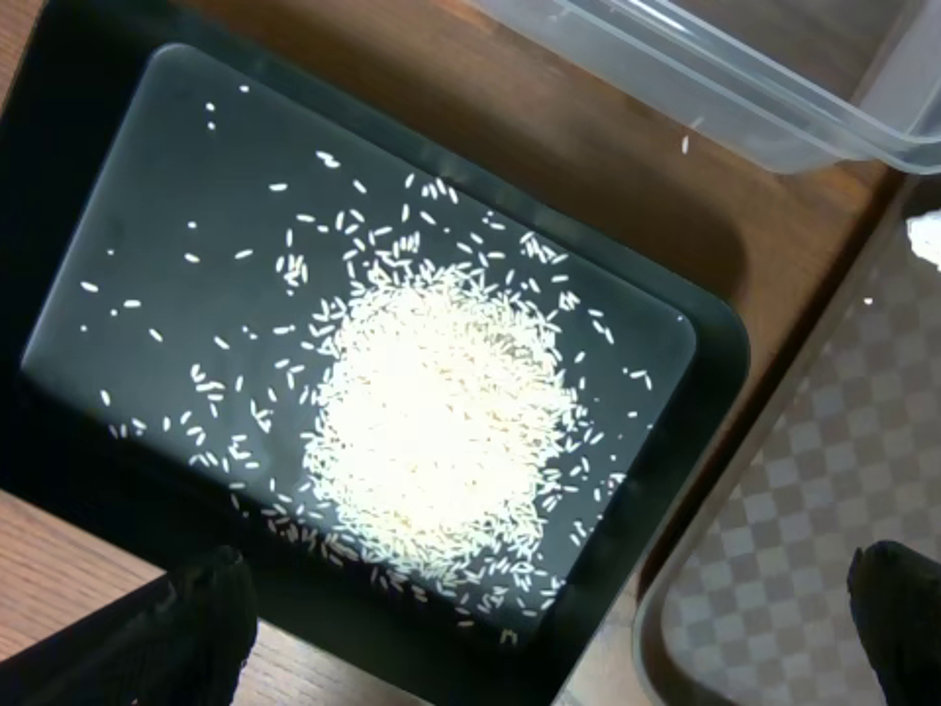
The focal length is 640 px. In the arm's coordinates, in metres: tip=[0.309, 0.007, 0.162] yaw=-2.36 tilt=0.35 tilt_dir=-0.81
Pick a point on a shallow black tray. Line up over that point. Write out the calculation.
Shallow black tray: pixel (14, 434)
Spot straight below the gripper: (542, 390)
Gap right in the picture ≈ -0.215 m
Gap up in the picture ≈ -0.019 m
Picture right, in the arm's axes = (cos(yaw), sin(yaw)) = (cos(-2.36), sin(-2.36)) = (-0.710, -0.704)
Picture up, in the arm's axes = (-sin(yaw), cos(yaw)) = (0.704, -0.710)
Move = gap right × picture right + gap up × picture up = -0.215 × (-0.710, -0.704) + (-0.019) × (0.704, -0.710) = (0.139, 0.165) m
New position = tip + move = (0.309, 0.007) + (0.139, 0.165) = (0.448, 0.172) m
Distance to move = √(0.139² + 0.165²) = 0.216 m
Lined up before moving (within 0.02 m)? 0.216 ≥ 0.02, so no
